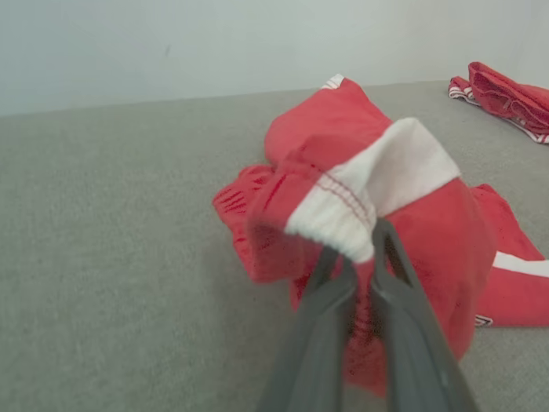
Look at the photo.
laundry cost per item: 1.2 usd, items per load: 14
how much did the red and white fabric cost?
i can't tell what it cost from a photo.
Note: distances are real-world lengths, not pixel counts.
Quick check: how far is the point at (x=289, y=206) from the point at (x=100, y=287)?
14 cm
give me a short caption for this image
gripper lifting red and white fabric
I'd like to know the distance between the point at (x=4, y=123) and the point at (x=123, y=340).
24 cm
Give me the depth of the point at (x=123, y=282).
20 cm
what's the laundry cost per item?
1.2 usd
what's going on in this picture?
a dark gripper is holding up a crumpled piece of red and white fabric over a grey surface, with another bit of red fabric off to the right.
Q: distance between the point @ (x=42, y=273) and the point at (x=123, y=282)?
4 cm
